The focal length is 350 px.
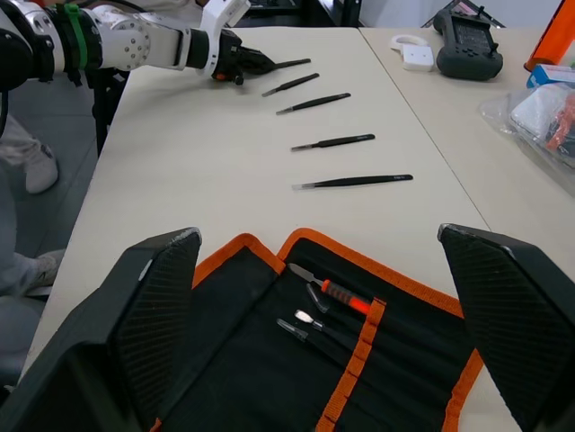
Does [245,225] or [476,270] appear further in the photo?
[245,225]

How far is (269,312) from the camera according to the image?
26.4 centimetres

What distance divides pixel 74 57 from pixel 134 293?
38.1 centimetres

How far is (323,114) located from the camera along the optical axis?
0.46 meters

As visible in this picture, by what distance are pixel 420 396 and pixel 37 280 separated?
3.741 ft

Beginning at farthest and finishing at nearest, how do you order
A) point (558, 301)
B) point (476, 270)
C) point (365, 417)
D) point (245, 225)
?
point (245, 225)
point (365, 417)
point (476, 270)
point (558, 301)

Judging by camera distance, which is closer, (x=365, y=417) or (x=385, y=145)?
(x=365, y=417)

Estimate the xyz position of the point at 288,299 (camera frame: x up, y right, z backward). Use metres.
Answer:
(-0.066, -0.002, -0.271)

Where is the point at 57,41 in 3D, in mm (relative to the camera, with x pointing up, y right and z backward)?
(162, -223, -331)

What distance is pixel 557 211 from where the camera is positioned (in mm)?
362

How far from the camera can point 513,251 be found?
73mm

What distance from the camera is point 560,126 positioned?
1.307ft

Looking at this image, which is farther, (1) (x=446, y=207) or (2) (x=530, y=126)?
(2) (x=530, y=126)

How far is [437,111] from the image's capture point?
0.49 m

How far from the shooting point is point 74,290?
0.28 meters

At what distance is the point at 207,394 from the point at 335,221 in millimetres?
183

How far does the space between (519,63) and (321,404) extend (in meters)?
0.66

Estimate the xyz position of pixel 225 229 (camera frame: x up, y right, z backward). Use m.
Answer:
(-0.016, -0.060, -0.325)

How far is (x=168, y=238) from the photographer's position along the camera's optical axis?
87mm

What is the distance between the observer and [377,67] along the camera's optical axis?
562 millimetres

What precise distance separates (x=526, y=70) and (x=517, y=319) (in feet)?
2.23

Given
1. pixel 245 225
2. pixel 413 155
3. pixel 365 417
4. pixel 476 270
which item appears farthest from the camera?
pixel 413 155

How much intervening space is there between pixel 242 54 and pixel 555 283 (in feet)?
1.63
